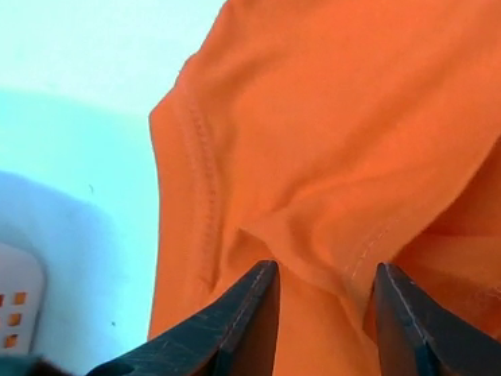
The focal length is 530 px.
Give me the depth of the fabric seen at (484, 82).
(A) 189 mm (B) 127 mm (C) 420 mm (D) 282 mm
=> (A) 189 mm
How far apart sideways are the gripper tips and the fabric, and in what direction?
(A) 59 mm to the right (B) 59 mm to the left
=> (A) 59 mm to the right
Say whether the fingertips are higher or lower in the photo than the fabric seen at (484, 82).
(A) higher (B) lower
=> (B) lower
